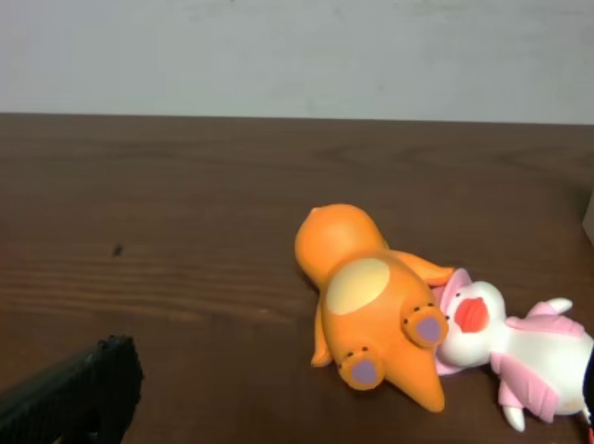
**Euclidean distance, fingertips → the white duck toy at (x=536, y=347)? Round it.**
It measures 0.20 m.

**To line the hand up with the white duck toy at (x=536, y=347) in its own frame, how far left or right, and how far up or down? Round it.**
Shift 0.10 m to the right and 0.12 m down.

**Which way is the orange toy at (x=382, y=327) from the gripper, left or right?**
Right!

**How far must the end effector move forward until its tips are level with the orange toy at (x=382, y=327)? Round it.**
The orange toy at (x=382, y=327): 0.12 m.

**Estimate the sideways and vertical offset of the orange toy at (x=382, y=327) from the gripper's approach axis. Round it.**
In the gripper's frame, pointing the fingers straight at the orange toy at (x=382, y=327) calls for a shift of 0.01 m to the right and 0.10 m down.

